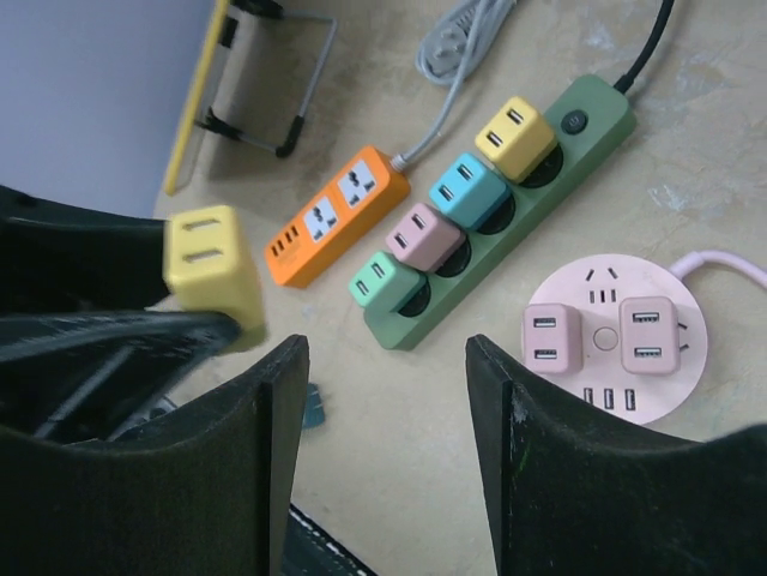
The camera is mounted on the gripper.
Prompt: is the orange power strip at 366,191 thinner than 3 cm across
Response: no

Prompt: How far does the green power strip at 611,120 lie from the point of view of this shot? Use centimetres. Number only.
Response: 30.3

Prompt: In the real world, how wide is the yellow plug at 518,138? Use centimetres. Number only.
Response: 4.0

